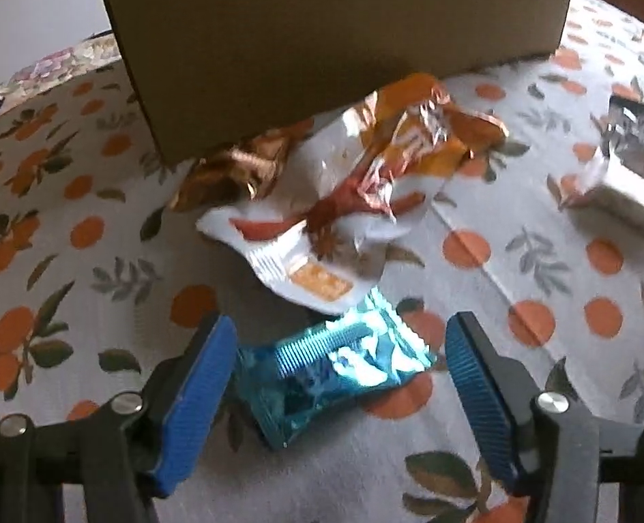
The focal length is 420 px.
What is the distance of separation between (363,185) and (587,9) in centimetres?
40.1

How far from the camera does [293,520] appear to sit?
0.113 m

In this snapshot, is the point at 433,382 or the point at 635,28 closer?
the point at 433,382

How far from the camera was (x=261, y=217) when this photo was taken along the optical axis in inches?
6.49

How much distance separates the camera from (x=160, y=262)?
0.177m

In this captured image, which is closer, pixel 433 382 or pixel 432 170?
pixel 433 382

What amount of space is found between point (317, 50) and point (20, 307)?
19.9 cm

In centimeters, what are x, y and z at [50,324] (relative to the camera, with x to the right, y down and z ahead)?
(-12.2, 3.2, 15.9)

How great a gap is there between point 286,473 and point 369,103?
0.553 ft

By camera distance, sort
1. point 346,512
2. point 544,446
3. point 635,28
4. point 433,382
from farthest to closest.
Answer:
point 635,28
point 433,382
point 346,512
point 544,446

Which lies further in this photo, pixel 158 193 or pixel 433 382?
pixel 158 193

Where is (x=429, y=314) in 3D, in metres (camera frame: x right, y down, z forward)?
(0.040, 0.020, 0.152)

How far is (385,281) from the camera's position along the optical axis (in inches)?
6.41

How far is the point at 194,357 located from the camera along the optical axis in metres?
0.094

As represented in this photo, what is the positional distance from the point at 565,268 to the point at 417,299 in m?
0.068

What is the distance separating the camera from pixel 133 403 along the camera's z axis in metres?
0.077

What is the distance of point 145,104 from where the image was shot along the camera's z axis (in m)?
0.178

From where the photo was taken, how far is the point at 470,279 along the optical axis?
15.9 centimetres

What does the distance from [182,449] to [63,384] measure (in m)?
0.103

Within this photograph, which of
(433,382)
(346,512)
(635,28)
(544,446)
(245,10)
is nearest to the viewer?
(544,446)

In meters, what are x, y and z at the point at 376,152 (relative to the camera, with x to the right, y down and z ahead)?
(0.024, -0.049, 0.182)

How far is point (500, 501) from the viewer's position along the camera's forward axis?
4.29 inches

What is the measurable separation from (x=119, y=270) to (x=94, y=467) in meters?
0.131
